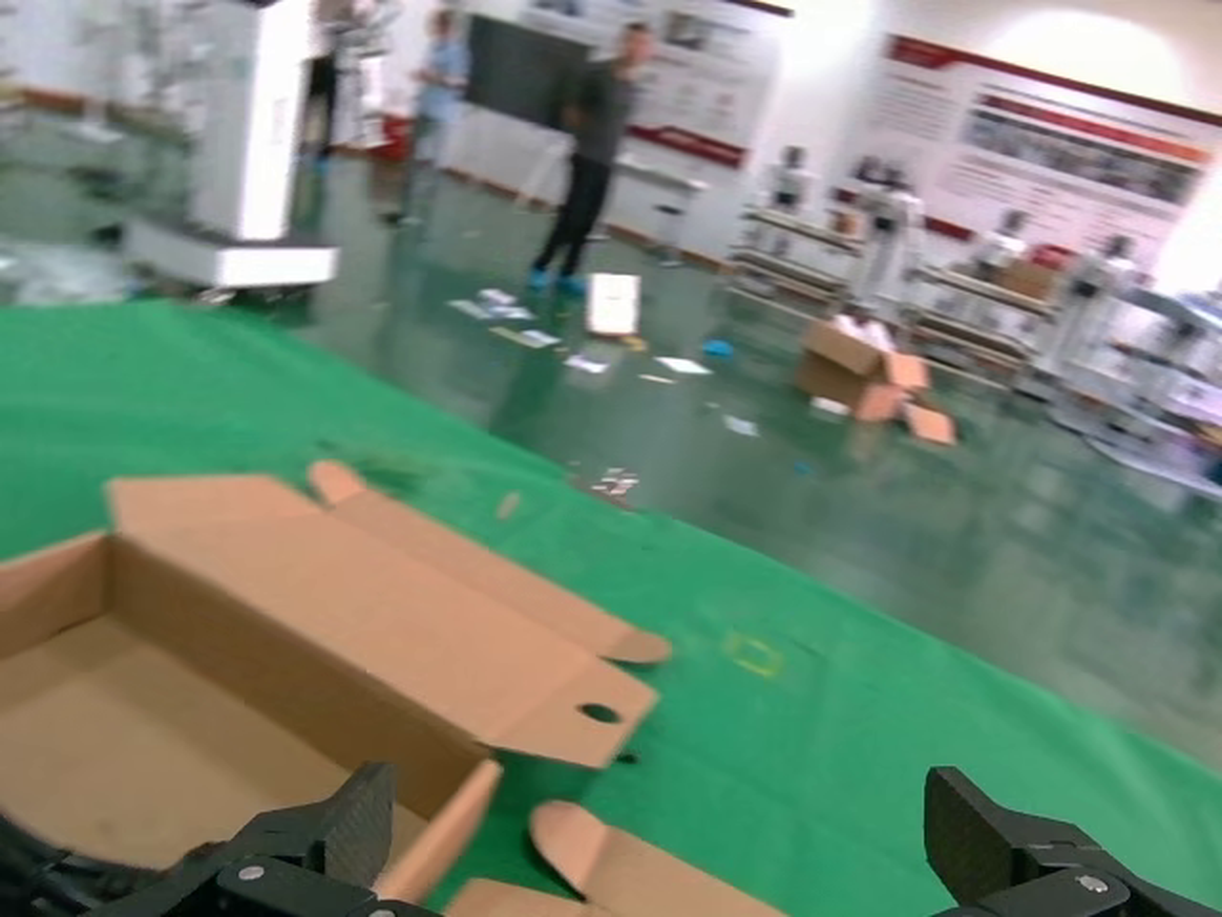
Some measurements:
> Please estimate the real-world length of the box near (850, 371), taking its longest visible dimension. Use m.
0.58 m.
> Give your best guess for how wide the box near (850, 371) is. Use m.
0.36 m.
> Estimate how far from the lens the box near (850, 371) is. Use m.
3.82 m.
